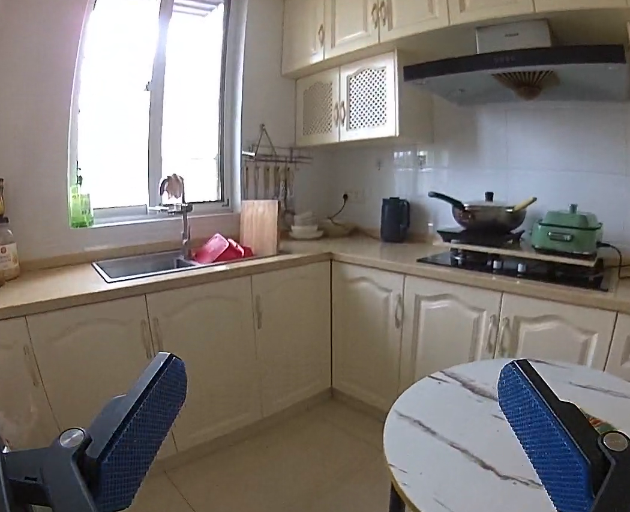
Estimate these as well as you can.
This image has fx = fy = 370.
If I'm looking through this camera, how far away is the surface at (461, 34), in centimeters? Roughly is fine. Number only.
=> 140
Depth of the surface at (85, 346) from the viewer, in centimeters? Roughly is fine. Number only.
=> 108
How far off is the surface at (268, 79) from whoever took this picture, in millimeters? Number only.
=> 2189
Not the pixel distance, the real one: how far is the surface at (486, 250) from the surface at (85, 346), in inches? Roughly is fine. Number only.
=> 56
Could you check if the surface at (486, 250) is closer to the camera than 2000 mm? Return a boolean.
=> true
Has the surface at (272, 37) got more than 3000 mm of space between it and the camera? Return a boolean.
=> false
